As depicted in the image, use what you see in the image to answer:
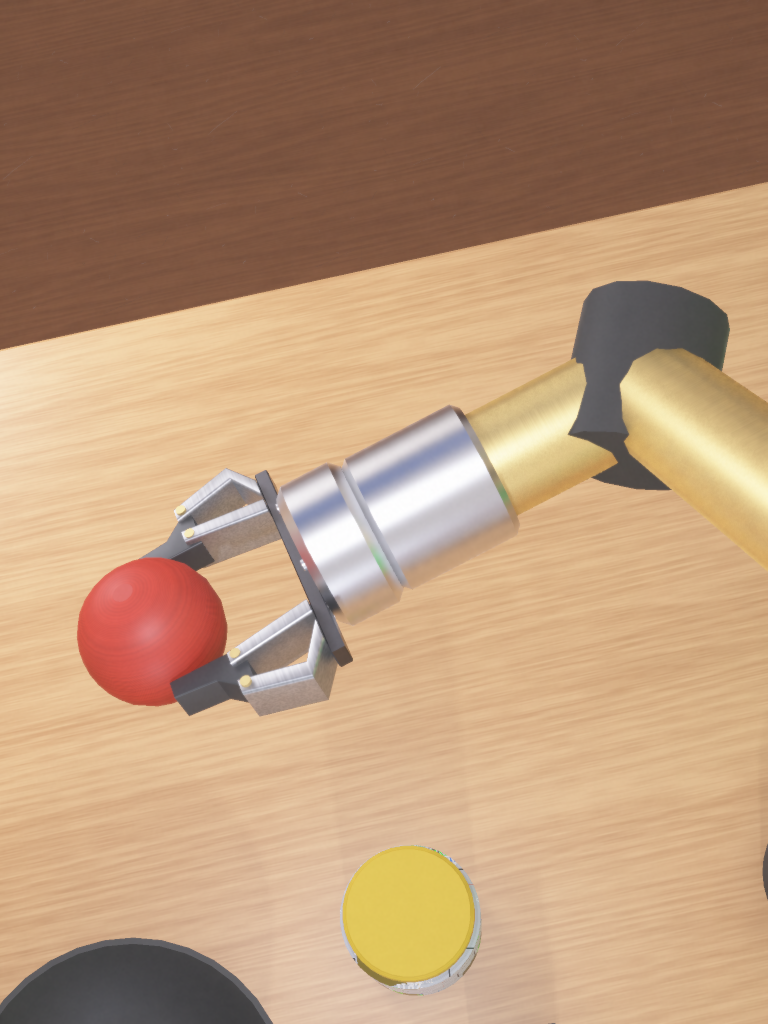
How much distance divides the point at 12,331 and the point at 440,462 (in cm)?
142.6

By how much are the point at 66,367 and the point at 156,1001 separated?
1.182 ft

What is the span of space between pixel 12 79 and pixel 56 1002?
151.8 cm

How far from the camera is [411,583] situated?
68.1 cm

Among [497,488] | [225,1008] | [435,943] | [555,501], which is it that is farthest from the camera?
[555,501]

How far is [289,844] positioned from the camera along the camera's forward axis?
2.913ft

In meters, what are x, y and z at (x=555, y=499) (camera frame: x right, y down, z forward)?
(0.095, -0.007, 0.939)

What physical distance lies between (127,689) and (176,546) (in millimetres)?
71

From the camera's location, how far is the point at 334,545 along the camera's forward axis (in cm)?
66.2

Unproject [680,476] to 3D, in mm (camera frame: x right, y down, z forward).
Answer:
(108, -13, 616)

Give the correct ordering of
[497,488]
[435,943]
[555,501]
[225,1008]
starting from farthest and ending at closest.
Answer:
[555,501] → [225,1008] → [435,943] → [497,488]

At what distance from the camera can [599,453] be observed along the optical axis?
0.676 metres

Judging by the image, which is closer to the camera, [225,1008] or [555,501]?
[225,1008]

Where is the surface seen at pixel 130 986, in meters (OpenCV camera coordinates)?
(-0.127, 0.238, 0.852)

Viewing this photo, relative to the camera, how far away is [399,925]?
0.778 meters

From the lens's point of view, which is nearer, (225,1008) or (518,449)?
(518,449)

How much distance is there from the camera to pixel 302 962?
2.850 feet

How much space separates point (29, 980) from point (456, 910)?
216mm

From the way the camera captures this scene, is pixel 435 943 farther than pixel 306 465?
No

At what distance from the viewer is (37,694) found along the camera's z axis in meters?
0.922

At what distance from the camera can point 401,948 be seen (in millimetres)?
775

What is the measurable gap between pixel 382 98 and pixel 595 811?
53.65 inches

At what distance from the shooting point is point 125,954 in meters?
0.837
